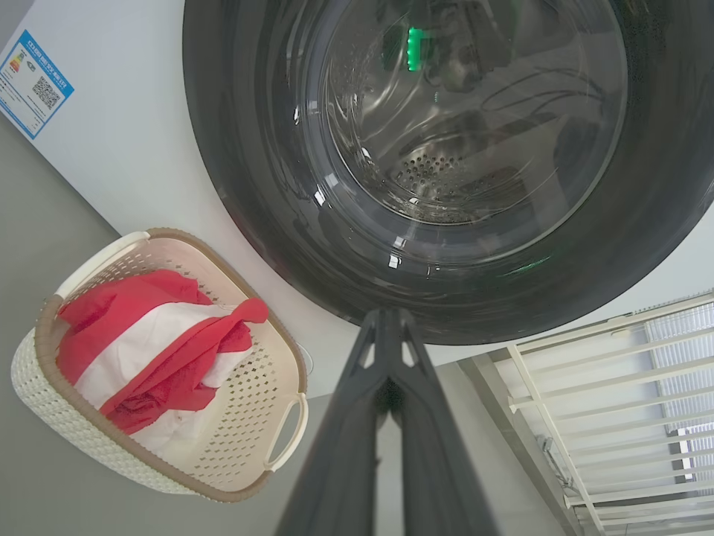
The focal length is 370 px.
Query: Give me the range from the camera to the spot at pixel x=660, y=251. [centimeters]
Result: 33.3 cm
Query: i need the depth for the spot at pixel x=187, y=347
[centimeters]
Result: 38.3 cm
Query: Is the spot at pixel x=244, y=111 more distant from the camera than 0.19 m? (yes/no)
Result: Yes
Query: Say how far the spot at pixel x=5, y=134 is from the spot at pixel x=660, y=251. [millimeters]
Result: 759 mm
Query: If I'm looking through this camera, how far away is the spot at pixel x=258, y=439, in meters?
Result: 0.481 m
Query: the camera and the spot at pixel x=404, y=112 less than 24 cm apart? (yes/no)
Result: No
